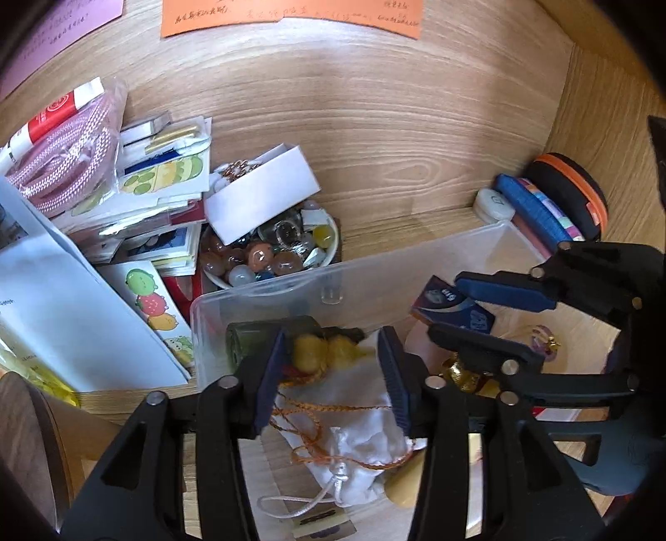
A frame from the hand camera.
Question: Guess how far the white pouch located at column 357, row 416 is from the lens. Answer in millimeters. Leave out the unit.
Answer: 103

Question: What is the distance between the camera and point column 411, row 370? Answer in millimeters. Leave out the unit.
Answer: 83

Question: Check whether point column 326, row 133 lies at a greater depth than point column 448, row 290. (yes/no)
Answer: yes

